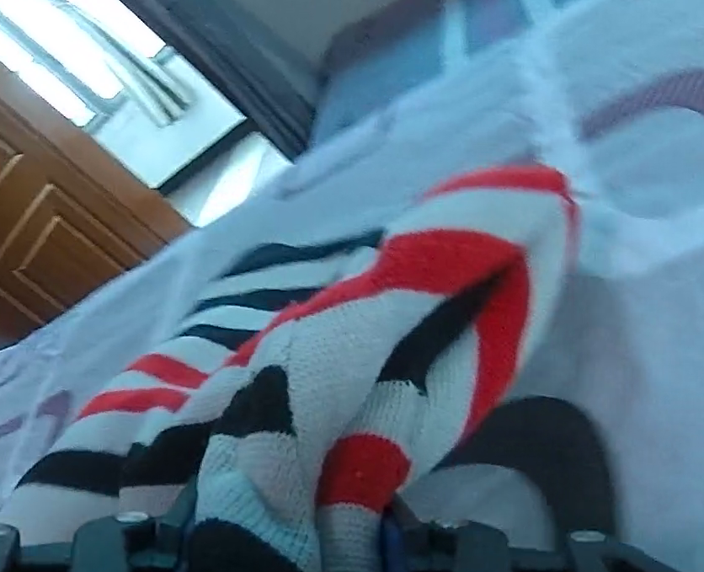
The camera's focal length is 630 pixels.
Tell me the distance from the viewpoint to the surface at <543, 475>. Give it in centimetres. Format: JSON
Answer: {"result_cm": 19.4}
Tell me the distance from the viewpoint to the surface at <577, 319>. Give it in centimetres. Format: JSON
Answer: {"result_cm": 22.8}
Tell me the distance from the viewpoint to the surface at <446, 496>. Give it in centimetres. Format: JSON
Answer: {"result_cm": 21.2}
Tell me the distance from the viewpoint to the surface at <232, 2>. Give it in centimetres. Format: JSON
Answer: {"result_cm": 179.1}
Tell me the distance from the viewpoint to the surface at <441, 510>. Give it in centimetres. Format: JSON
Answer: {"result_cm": 20.8}
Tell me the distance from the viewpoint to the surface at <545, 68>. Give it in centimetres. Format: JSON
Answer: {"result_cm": 35.9}
